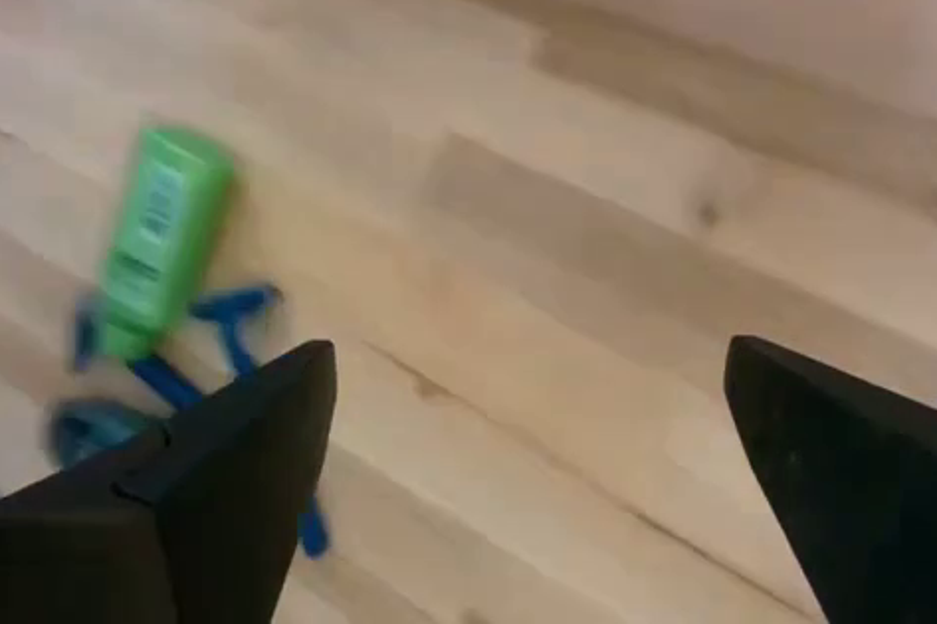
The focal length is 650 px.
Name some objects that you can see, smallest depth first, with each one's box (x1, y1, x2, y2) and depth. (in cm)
green bottle: [97, 127, 234, 361], 24.7 cm
dark blue object: [52, 283, 329, 559], 27.7 cm

